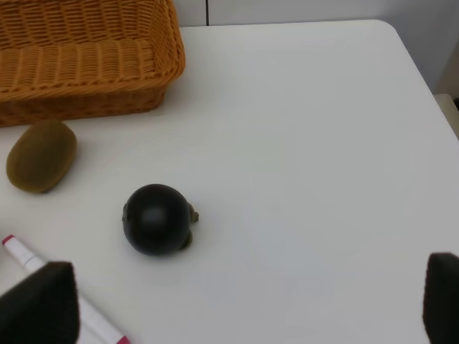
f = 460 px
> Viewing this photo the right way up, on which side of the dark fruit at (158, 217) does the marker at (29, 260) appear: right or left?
left
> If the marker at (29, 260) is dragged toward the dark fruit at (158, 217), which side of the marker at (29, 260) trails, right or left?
left
